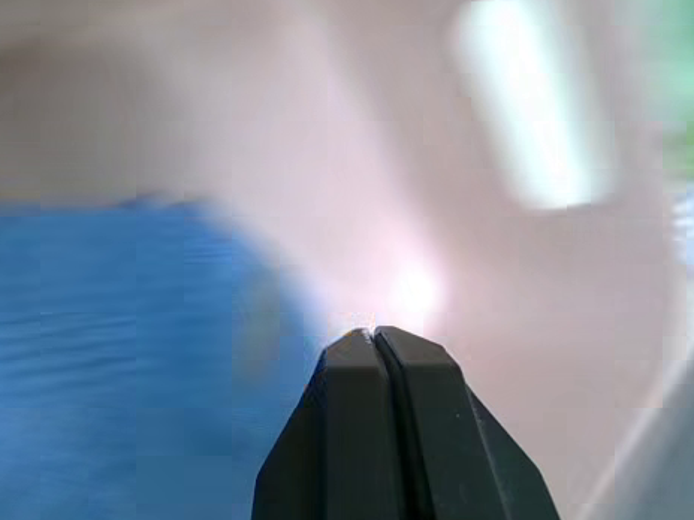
the surface at 458,434 to the surface at 24,455 dist	6.9 centimeters
greater camera distance (the surface at 12,402, the surface at 458,434)	the surface at 12,402
the surface at 45,262 depth value	9.6 centimeters
